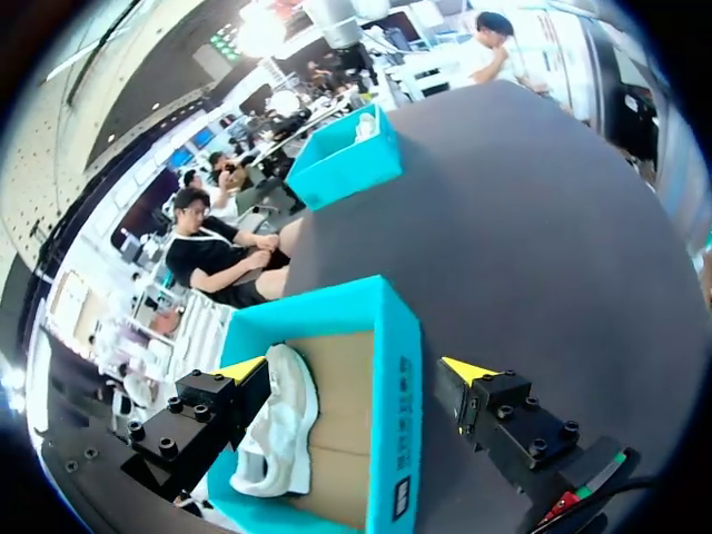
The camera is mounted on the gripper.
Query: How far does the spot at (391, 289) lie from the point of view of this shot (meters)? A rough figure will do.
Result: approx. 0.28 meters
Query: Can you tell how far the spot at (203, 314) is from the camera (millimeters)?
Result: approx. 2648 millimeters
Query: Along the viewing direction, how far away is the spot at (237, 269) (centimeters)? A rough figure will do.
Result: approx. 110 centimeters
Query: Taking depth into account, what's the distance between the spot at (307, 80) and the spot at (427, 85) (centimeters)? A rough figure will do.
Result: approx. 316 centimeters
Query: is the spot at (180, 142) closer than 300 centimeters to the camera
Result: no
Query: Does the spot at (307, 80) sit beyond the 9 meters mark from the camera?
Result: no
